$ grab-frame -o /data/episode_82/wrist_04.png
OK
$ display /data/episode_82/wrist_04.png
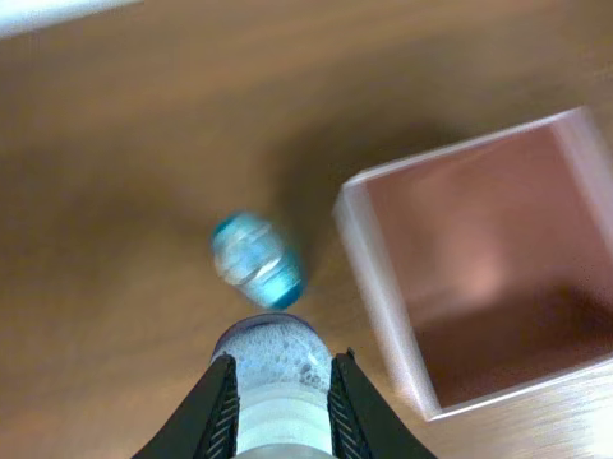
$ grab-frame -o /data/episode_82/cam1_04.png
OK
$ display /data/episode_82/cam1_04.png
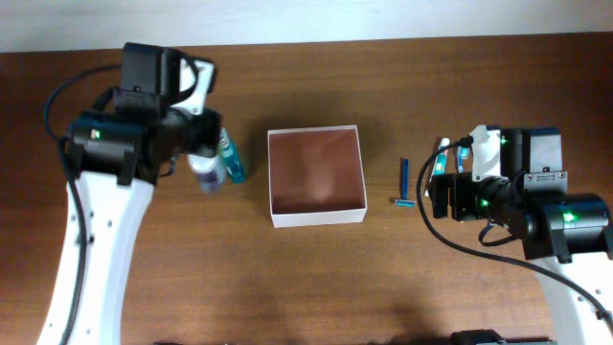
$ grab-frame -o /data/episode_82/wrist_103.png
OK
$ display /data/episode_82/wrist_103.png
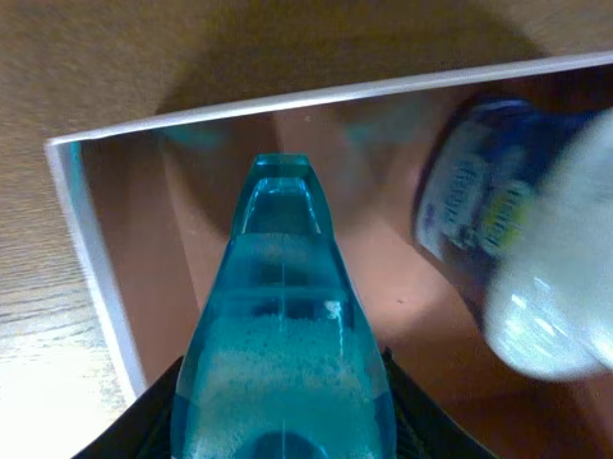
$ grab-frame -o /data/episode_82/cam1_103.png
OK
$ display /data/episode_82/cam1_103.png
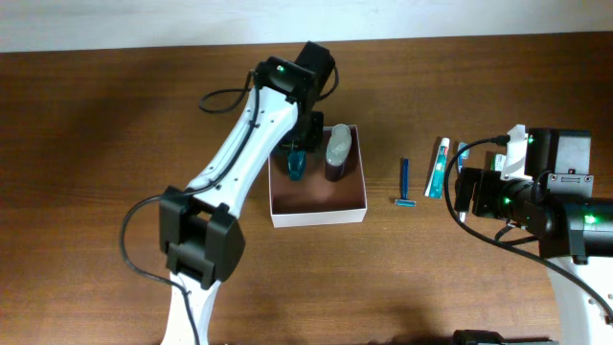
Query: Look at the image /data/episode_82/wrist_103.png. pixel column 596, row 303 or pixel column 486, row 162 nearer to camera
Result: pixel column 596, row 303
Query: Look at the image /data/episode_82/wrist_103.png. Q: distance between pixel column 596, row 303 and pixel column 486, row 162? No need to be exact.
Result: approximately 7 cm
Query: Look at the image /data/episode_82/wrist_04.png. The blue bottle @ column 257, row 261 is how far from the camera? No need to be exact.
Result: approximately 27 cm
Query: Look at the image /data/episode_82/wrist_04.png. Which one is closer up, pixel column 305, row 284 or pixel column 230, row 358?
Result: pixel column 230, row 358
